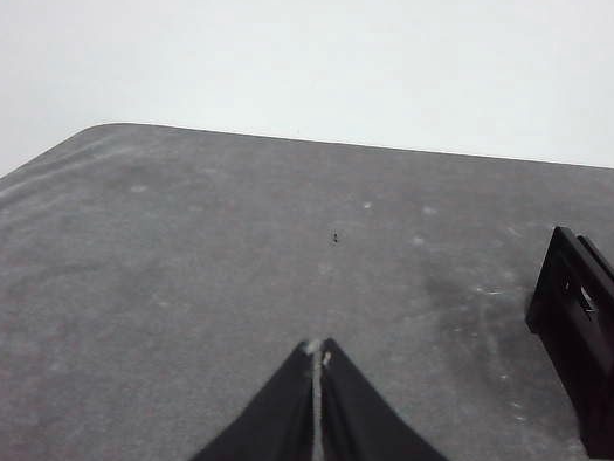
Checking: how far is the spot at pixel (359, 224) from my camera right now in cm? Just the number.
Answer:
51.9
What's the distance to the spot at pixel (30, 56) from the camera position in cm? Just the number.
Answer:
72.2
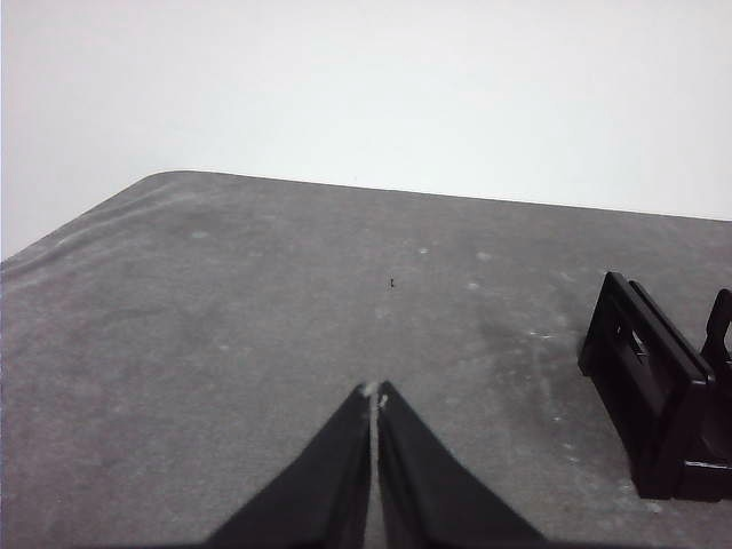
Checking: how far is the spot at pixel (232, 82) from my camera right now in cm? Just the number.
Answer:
69.6
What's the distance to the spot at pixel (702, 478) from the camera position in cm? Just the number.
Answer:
28.0
